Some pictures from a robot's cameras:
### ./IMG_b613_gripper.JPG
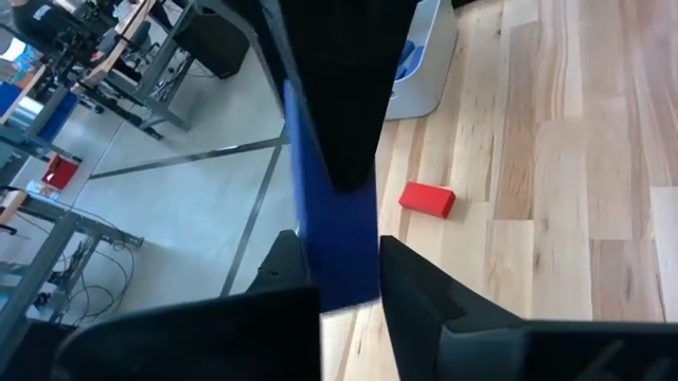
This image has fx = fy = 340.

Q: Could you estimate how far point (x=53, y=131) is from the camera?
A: The depth is 15.2 ft.
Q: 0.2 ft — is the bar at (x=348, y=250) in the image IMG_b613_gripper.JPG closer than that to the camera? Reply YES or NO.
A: NO
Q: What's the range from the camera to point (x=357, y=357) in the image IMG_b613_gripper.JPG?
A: Its depth is about 1.2 ft.
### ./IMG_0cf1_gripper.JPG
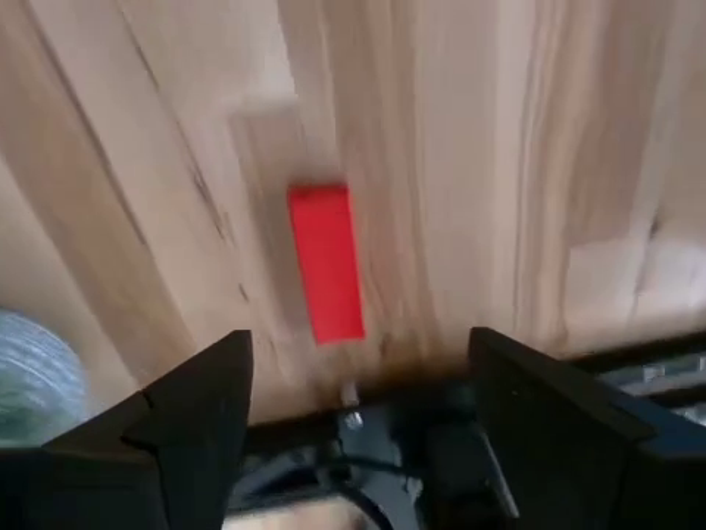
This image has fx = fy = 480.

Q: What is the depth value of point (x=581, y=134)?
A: It's 0.8 ft away.
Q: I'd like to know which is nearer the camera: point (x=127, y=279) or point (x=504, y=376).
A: It's point (x=504, y=376).
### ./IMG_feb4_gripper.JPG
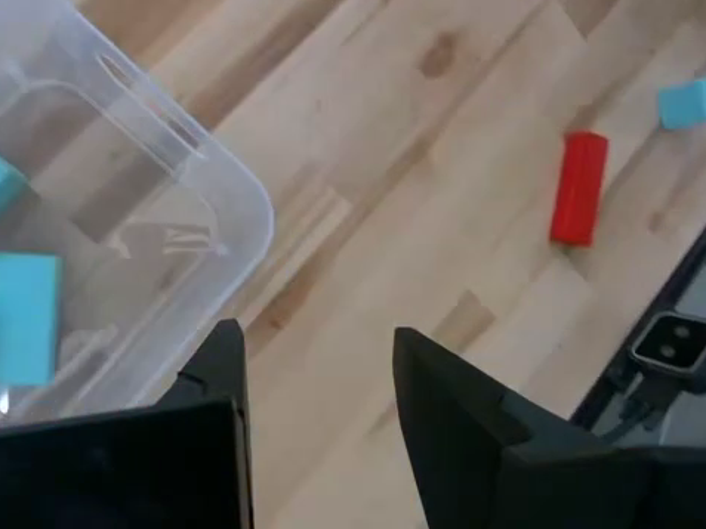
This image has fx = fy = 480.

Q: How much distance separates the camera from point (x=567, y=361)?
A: Close to 1.2 ft.
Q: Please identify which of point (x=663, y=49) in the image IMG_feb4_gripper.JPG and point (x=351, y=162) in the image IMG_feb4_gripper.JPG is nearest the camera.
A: Point (x=351, y=162) in the image IMG_feb4_gripper.JPG, by the look of it.
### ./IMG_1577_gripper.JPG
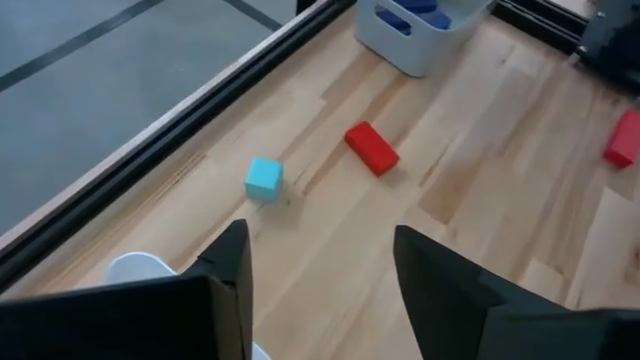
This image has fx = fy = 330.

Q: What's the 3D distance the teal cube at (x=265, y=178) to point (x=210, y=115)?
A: Straight line: 0.4 ft.
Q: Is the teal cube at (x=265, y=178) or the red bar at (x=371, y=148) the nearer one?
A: I'd say the teal cube.
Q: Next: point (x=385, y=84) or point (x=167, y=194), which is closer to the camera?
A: Point (x=167, y=194), I think.
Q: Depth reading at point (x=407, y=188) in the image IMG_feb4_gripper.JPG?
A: I'd say 1.0 ft.
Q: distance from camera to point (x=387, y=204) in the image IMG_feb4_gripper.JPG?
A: Estimated at 1.0 ft.
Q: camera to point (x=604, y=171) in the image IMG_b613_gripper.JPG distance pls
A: 1.0 ft, roughly.
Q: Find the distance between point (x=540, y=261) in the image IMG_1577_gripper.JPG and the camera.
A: 1.1 ft, roughly.
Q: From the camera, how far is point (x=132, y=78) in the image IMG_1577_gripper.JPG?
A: 4.7 ft.
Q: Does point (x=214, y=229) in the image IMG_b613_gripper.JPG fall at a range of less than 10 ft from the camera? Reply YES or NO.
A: YES
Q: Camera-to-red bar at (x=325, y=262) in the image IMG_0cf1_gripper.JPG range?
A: I'd say 0.8 ft.
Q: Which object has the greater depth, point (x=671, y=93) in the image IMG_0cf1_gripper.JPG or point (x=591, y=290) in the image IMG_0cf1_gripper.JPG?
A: Point (x=591, y=290) in the image IMG_0cf1_gripper.JPG sits farther back.
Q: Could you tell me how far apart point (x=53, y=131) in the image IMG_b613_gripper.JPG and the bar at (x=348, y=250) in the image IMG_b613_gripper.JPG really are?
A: Roughly 19.9 ft in a straight line.
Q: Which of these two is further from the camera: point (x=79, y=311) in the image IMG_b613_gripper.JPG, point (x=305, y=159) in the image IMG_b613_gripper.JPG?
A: Point (x=79, y=311) in the image IMG_b613_gripper.JPG, it's more distant.
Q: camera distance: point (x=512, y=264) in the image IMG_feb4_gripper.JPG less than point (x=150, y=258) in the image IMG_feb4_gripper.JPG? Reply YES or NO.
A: NO
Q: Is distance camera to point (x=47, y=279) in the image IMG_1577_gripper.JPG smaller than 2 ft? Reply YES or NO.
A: YES
